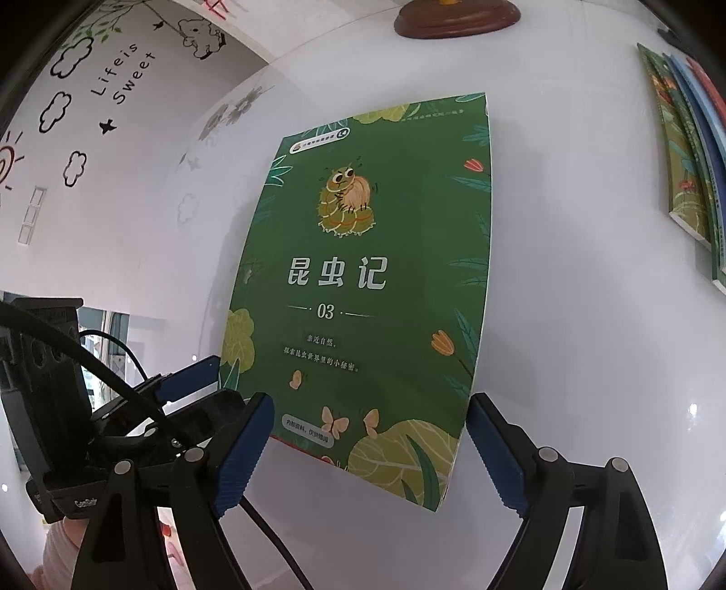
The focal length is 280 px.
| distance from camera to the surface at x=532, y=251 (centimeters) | 11 |
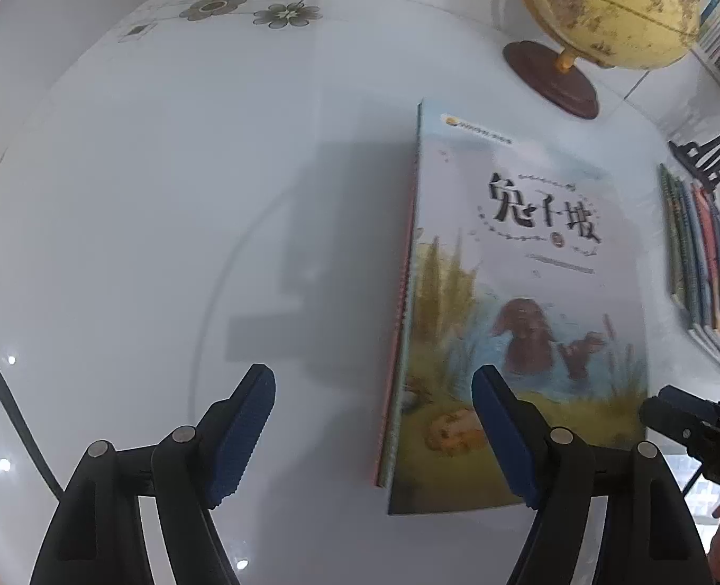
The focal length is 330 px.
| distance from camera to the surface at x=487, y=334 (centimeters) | 14 |
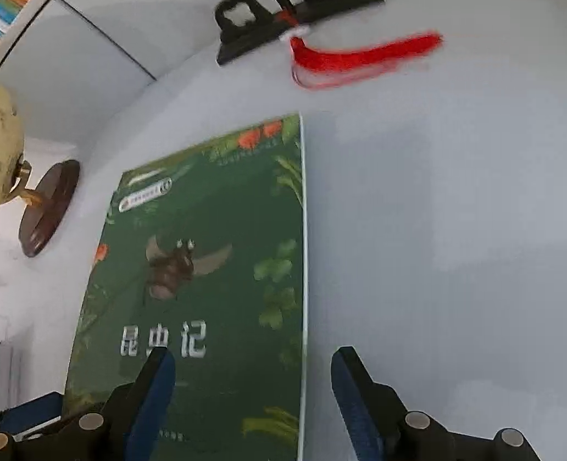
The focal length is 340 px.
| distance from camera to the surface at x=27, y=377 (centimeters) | 24 |
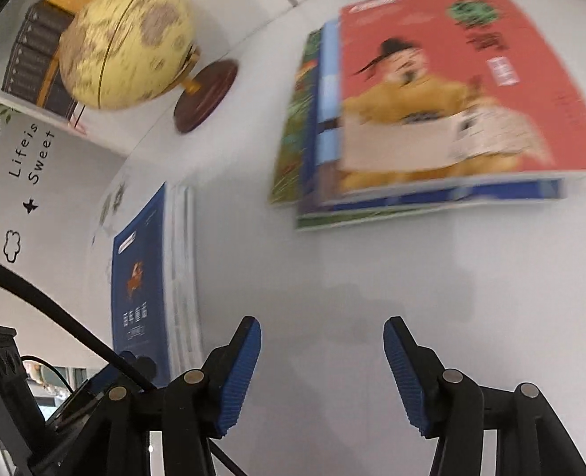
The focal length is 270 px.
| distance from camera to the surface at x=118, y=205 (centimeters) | 51 |
